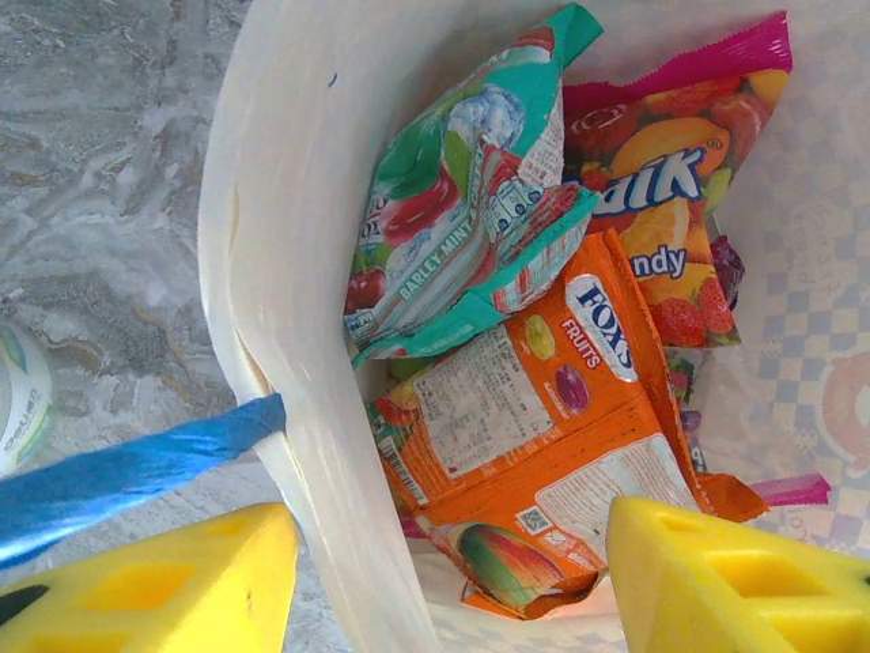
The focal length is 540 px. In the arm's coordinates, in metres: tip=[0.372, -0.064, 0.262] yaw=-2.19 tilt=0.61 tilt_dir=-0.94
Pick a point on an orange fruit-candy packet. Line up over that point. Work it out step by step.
Orange fruit-candy packet: pixel (511, 441)
Where the gripper would land: (372, 444)
Gap right in the image ~ 0.052 m
Gap up in the image ~ 0.004 m
Image right, in the arm's axes = (cos(yaw), sin(yaw)) = (cos(-2.19), sin(-2.19)) = (-0.580, -0.814)
Image up, in the arm's axes = (-sin(yaw), cos(yaw)) = (0.814, -0.580)
Move = gap right * image right + gap up * image up = 0.052 * (-0.580, -0.814) + 0.004 * (0.814, -0.580) = (-0.027, -0.045) m
Target = tip + move = (0.372, -0.064) + (-0.027, -0.045) = (0.345, -0.109) m
Distance to move = sqrt((-0.027)**2 + (-0.045)**2) = 0.052 m
Lined up before moving (within 0.02 m)? 0.052 >= 0.02, so no
